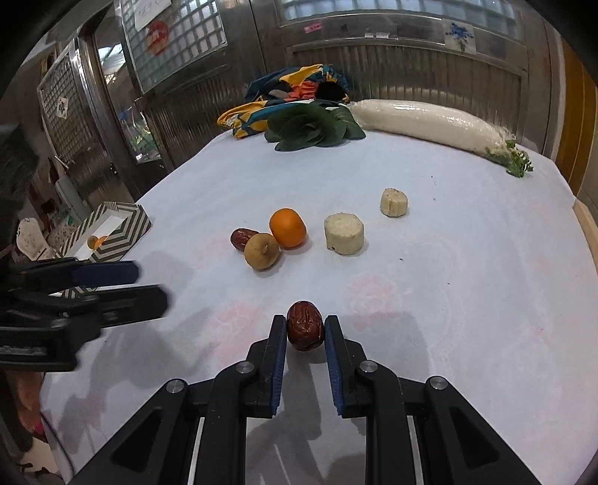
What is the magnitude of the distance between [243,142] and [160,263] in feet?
1.14

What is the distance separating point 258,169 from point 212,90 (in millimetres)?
633

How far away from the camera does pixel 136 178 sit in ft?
4.94

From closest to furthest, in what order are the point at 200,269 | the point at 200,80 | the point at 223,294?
the point at 223,294, the point at 200,269, the point at 200,80

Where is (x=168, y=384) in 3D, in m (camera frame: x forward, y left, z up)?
(0.064, 0.047, -0.042)

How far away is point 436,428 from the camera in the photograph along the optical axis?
4.7 cm

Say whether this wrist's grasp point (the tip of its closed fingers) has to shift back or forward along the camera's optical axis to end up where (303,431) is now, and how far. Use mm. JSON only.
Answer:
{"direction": "back", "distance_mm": 30}

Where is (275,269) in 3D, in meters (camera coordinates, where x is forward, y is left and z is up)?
(0.179, 0.020, -0.003)

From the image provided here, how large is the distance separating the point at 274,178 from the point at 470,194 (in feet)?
0.80

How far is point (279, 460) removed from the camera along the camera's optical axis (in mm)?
89

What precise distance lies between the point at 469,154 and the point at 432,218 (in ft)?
0.72

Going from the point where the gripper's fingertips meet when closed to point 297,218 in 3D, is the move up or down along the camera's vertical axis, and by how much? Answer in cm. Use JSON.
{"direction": "up", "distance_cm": 7.3}

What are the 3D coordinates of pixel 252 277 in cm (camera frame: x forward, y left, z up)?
(17.8, 3.8, -0.9)

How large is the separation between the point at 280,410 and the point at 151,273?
18.7cm

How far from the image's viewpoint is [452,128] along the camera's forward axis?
259 mm

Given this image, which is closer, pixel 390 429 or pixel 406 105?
pixel 390 429

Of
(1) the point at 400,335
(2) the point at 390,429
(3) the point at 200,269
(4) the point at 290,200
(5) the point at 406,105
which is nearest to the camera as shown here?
(2) the point at 390,429

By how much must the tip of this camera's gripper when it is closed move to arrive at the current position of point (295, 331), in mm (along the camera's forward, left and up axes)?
(-14, 4, 2)

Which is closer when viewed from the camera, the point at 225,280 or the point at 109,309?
the point at 109,309

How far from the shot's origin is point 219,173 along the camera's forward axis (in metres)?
0.34

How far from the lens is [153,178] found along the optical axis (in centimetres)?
145.7

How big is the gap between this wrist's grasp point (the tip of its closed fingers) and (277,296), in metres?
0.04

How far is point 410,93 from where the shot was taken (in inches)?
15.87

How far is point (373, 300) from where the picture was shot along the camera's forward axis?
14.6 centimetres

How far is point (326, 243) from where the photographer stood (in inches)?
7.44

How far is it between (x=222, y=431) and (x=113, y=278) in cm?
15.7

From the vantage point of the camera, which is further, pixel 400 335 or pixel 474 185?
pixel 474 185
